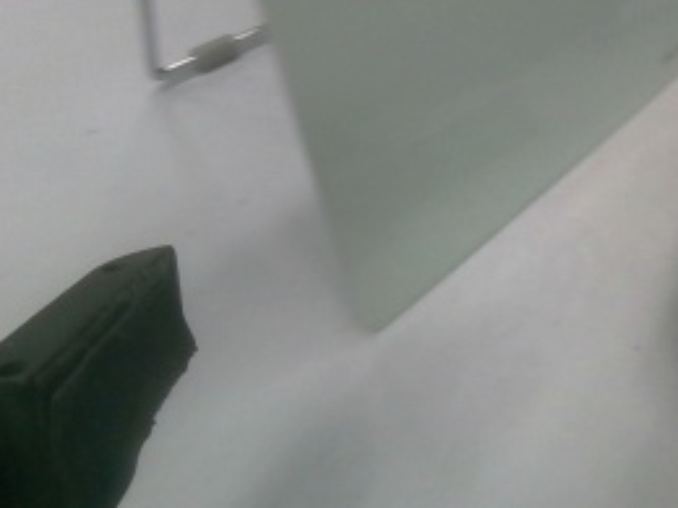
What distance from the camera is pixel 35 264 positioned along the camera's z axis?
184 millimetres

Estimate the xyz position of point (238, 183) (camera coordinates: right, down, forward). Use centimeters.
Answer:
(-3.6, -2.5, 20.4)

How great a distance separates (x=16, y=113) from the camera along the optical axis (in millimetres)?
225

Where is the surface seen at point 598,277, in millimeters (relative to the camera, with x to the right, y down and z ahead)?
(86, 8, 181)

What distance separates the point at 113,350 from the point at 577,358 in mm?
136

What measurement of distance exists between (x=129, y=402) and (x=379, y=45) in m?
0.095

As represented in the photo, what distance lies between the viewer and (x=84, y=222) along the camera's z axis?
194 millimetres

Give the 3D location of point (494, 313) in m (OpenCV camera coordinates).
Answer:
(0.048, 0.018, 0.173)

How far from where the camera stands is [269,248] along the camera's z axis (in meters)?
0.188

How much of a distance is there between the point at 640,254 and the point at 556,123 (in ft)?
0.175

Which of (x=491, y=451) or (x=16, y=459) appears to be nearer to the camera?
(x=16, y=459)

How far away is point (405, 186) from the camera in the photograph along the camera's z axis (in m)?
0.154

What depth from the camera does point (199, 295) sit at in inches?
6.97

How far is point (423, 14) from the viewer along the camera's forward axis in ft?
0.447

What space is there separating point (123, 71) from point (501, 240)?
171mm

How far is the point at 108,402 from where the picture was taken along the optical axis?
0.239 feet

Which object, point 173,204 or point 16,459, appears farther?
point 173,204

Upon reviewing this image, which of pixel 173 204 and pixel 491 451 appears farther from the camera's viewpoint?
pixel 173 204

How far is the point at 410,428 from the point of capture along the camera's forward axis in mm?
152

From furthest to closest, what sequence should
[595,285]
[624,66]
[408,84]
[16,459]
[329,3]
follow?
[624,66] > [595,285] > [408,84] > [329,3] > [16,459]

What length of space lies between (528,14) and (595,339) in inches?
3.94

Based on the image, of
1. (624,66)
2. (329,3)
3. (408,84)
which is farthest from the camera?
(624,66)

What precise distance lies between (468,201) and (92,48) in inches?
7.18
